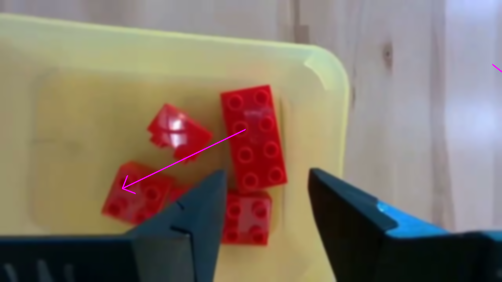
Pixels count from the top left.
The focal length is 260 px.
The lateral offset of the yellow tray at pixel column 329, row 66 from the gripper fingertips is 3 cm to the right.
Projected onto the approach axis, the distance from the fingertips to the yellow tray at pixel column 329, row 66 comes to 3 cm.
